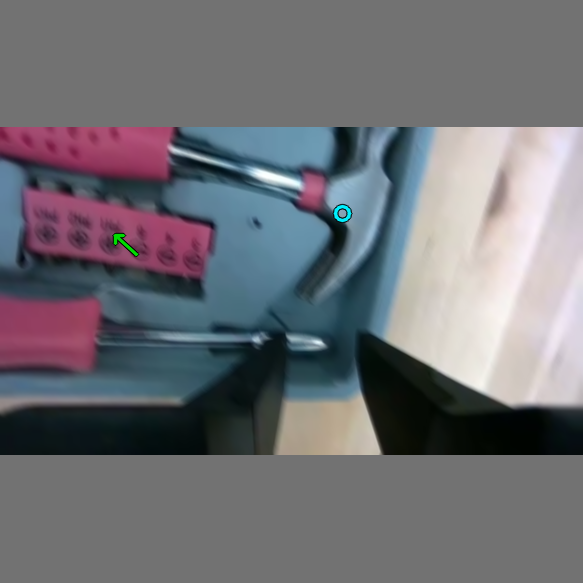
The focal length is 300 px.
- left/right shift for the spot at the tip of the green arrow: left: 7 centimeters
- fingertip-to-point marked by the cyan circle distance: 5 centimeters
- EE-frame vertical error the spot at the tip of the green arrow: up: 4 centimeters
